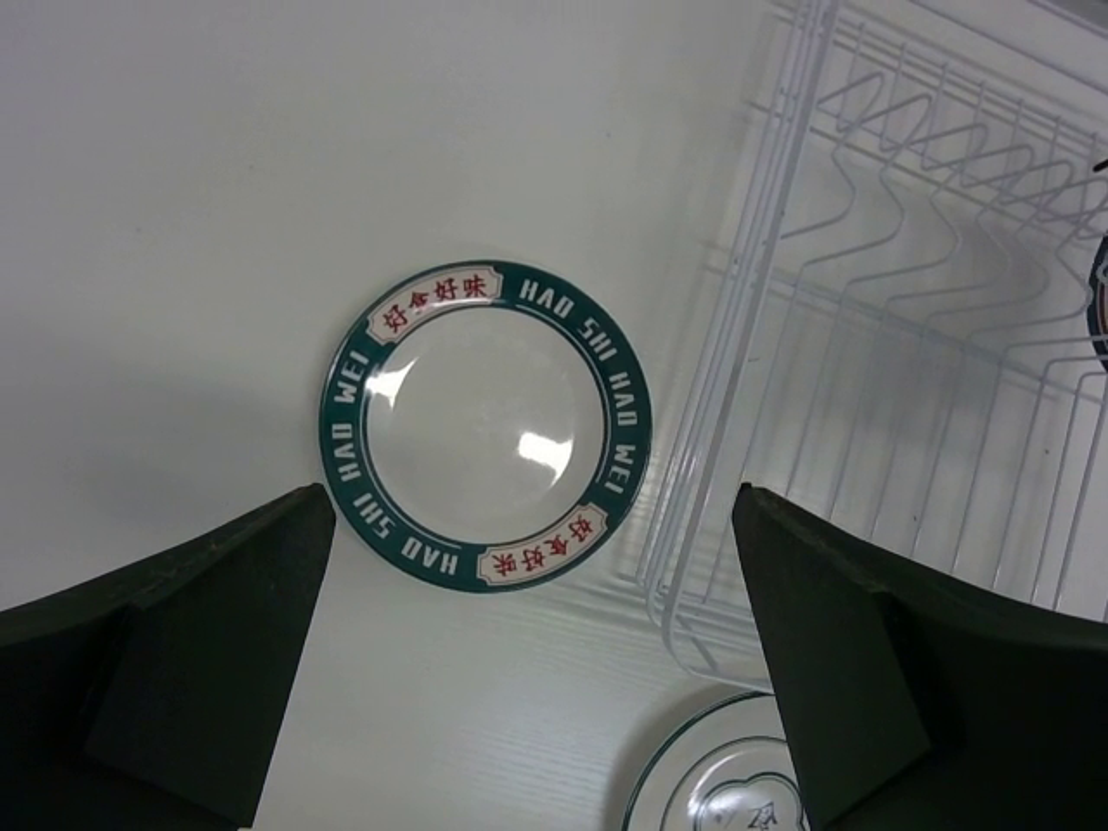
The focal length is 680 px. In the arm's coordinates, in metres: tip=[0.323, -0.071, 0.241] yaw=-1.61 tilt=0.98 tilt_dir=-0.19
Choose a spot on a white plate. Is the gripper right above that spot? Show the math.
White plate: at (487, 405)
Going straight down, the gripper lands at: (456, 487)
Offset right in the picture ≈ 0.017 m
Offset up in the picture ≈ 0.045 m
Picture right, in the arm's axes = (cos(yaw), sin(yaw)) = (cos(-1.61), sin(-1.61)) = (-0.039, -0.999)
Picture up, in the arm's axes = (-sin(yaw), cos(yaw)) = (0.999, -0.039)
Move = offset right × picture right + offset up × picture up = 0.017 × (-0.039, -0.999) + 0.045 × (0.999, -0.039) = (0.044, -0.019) m
New position = tip + move = (0.323, -0.071) + (0.044, -0.019) = (0.367, -0.090) m
Length of the move = √(0.044² + (-0.019)²) = 0.048 m
Lined up (within 0.02 m)? 0.048 ≥ 0.02, so no
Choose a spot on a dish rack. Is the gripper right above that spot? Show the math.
Dish rack: at (902, 376)
Going straight down, the gripper lands at: (456, 487)
Offset right in the picture ≈ 0.285 m
Offset up in the picture ≈ 0.067 m
Picture right, in the arm's axes = (cos(yaw), sin(yaw)) = (cos(-1.61), sin(-1.61)) = (-0.039, -0.999)
Picture up, in the arm's axes = (-sin(yaw), cos(yaw)) = (0.999, -0.039)
Move = offset right × picture right + offset up × picture up = 0.285 × (-0.039, -0.999) + 0.067 × (0.999, -0.039) = (0.056, -0.287) m
New position = tip + move = (0.323, -0.071) + (0.056, -0.287) = (0.379, -0.358) m
Length of the move = √(0.056² + (-0.287)²) = 0.292 m
Lined up (within 0.02 m)? 0.292 ≥ 0.02, so no
